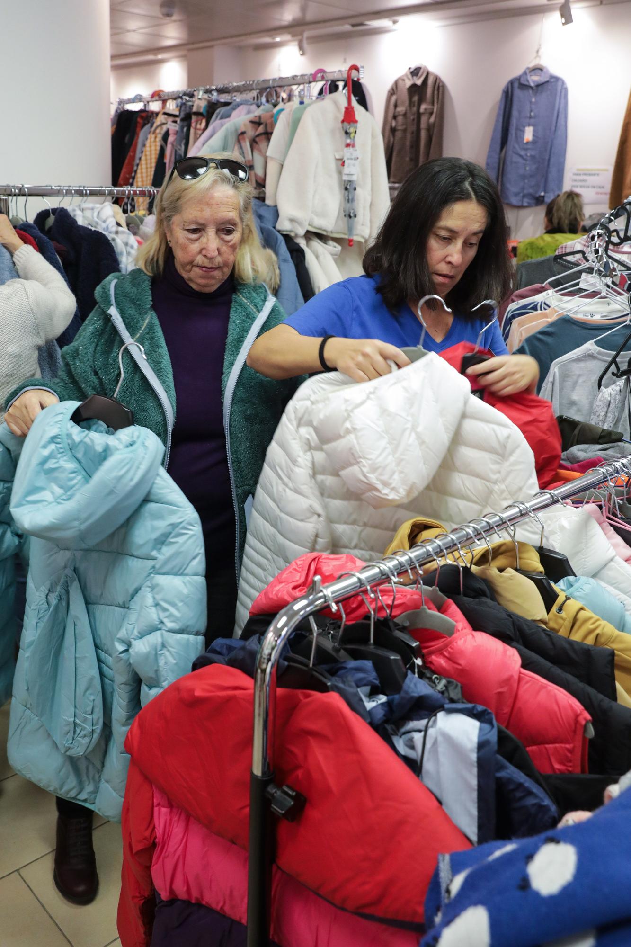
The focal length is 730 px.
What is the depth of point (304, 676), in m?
0.818
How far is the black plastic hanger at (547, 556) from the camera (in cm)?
113.5
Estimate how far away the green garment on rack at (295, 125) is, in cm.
304.7
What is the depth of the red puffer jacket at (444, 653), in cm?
85.2
